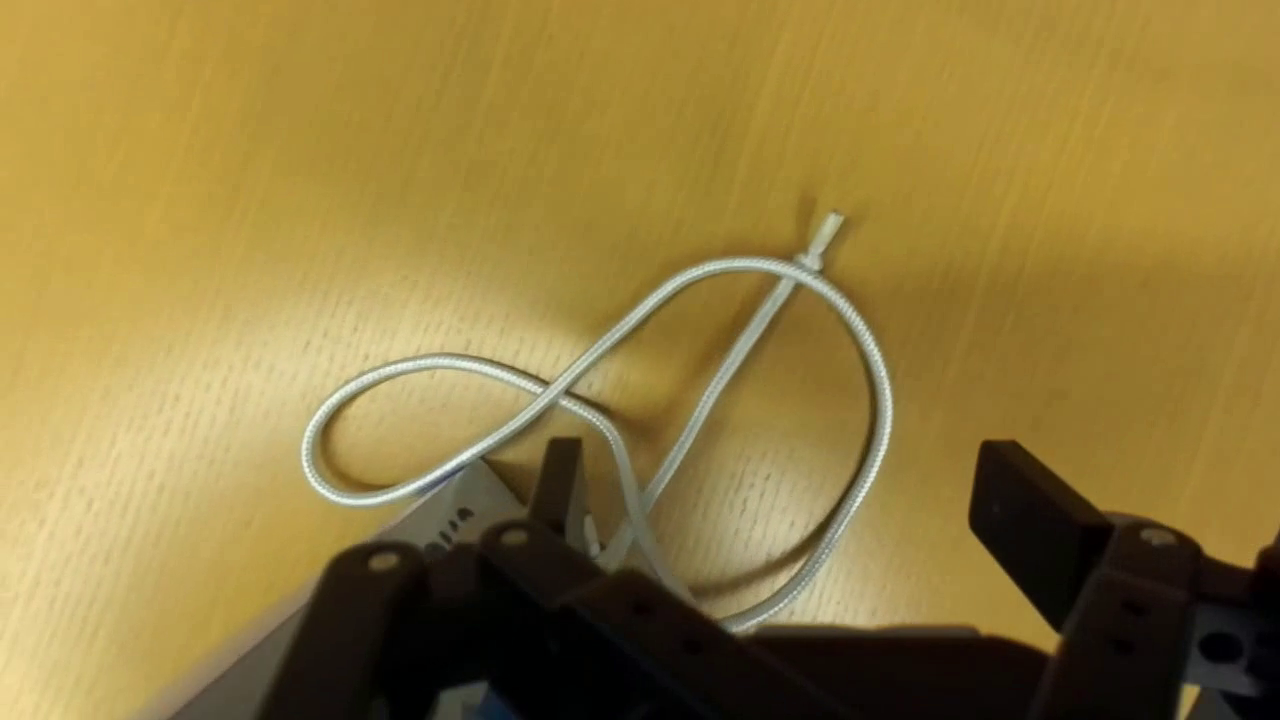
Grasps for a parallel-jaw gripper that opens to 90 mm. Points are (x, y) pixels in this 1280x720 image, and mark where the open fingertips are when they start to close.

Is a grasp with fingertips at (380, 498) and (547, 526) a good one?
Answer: Yes

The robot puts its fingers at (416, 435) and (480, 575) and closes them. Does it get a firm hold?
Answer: Yes

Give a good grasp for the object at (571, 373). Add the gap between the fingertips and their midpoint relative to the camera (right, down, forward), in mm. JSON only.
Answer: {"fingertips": [[510, 332], [562, 474]], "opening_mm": 59, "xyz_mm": [-42, 16, 287]}

